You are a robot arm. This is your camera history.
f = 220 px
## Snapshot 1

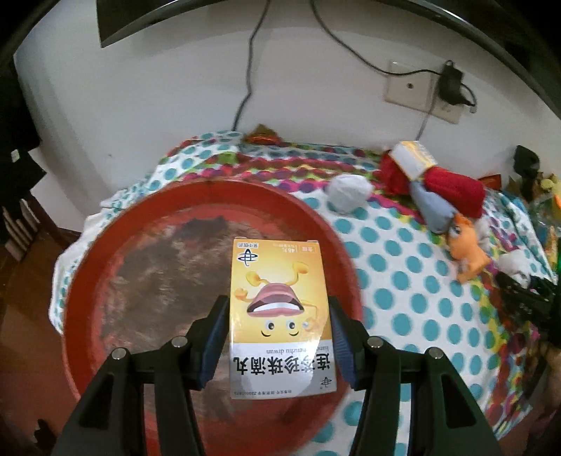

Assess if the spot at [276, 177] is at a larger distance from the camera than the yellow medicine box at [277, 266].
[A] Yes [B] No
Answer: A
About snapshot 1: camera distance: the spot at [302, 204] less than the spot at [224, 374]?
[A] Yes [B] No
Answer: B
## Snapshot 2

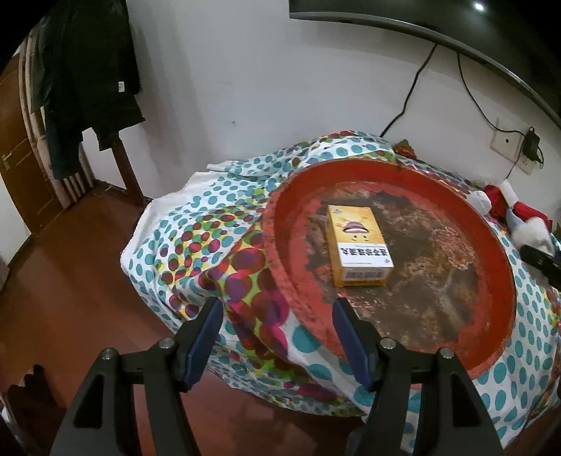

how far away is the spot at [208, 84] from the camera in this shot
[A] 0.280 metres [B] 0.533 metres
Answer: B
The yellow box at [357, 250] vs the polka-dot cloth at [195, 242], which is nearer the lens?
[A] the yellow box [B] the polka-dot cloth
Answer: A
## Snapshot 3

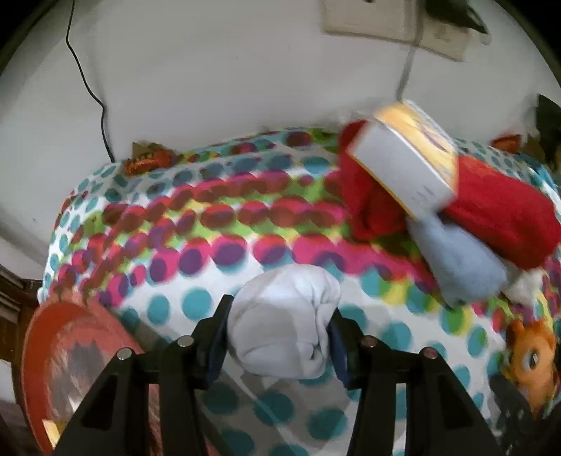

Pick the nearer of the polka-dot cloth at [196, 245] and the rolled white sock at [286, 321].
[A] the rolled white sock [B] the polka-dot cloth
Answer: A
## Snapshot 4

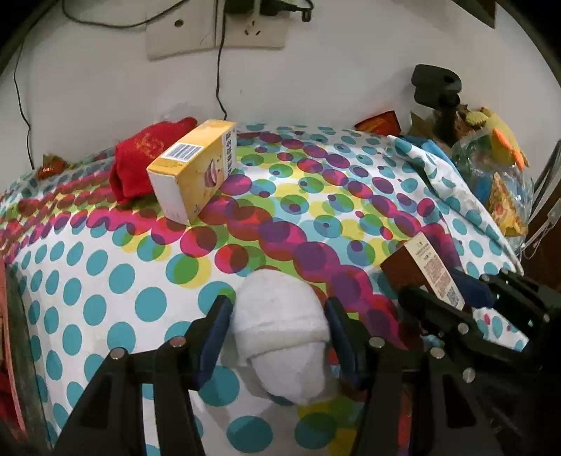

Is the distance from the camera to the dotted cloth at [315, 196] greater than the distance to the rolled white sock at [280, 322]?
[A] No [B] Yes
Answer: B
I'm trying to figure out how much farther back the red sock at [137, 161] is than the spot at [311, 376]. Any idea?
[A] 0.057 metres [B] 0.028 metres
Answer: A
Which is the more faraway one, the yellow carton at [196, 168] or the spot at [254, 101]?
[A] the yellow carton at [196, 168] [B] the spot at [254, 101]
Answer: B
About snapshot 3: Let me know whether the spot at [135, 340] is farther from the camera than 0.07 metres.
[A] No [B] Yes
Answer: B
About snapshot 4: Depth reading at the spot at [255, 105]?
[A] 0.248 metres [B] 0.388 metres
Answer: A
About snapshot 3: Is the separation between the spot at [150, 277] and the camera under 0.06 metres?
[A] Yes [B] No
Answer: B
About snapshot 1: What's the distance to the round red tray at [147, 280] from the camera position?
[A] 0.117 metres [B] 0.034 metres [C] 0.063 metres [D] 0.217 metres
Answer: D
